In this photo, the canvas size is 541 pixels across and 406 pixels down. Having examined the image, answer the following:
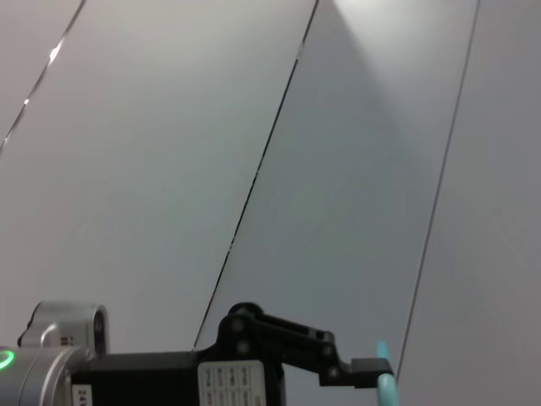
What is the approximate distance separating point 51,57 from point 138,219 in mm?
271

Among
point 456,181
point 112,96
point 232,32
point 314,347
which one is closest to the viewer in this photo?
point 314,347

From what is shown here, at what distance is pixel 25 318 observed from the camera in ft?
2.348

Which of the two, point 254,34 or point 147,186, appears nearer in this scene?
point 147,186

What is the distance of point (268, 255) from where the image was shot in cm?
85.5

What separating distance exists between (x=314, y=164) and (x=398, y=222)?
233mm

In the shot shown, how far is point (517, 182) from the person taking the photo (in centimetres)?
60.3

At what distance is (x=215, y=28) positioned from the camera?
94.3 cm

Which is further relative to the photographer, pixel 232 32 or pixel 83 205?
pixel 232 32

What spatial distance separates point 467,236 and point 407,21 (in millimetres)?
448

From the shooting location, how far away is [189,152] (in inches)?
35.06

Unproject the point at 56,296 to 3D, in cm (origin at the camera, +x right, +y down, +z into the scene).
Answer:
(-31.6, 13.2, 74.0)

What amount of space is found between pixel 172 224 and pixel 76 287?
0.179 meters

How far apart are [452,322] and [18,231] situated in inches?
22.72

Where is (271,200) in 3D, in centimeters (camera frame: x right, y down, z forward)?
(-0.8, -0.8, 92.2)

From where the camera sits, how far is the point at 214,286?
2.974 feet

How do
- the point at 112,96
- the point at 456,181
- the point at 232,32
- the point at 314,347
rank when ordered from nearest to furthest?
the point at 314,347, the point at 456,181, the point at 112,96, the point at 232,32

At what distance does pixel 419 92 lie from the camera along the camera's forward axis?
2.577 feet

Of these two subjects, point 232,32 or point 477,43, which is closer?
point 477,43

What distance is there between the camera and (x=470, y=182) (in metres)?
0.648

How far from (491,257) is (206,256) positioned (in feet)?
1.593

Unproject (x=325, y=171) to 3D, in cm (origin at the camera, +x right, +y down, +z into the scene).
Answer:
(8.1, -5.5, 85.6)

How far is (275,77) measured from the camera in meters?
1.029
